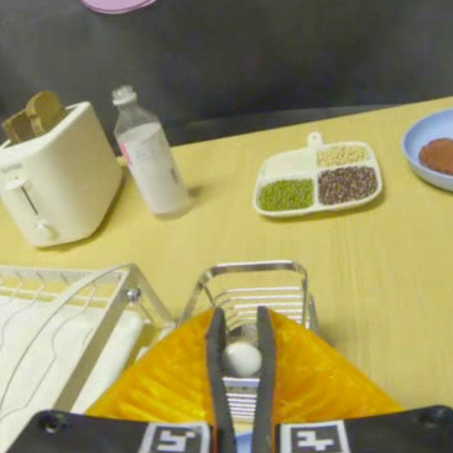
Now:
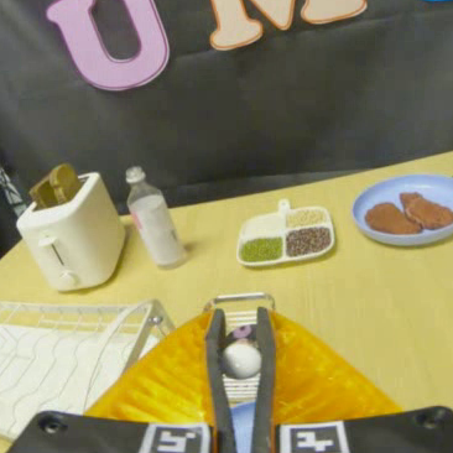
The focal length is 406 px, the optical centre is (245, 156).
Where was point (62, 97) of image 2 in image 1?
[57, 25]
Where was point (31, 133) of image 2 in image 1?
[23, 66]
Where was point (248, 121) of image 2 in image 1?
[270, 46]
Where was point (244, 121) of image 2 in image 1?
[265, 46]
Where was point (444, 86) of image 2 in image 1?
out of view
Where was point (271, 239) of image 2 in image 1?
[299, 181]
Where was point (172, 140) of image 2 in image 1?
[182, 68]
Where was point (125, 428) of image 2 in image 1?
on the gripper
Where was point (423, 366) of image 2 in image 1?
out of view
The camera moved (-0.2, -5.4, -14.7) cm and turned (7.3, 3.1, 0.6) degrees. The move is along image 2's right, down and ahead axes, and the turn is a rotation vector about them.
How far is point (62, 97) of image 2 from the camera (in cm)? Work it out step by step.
In image 1: (57, 25)
Lens distortion: too large to triangulate
Depth ≈ 96.6 cm
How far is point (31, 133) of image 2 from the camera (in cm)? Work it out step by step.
In image 1: (23, 66)
Lens distortion: too large to triangulate
Depth ≈ 100.8 cm
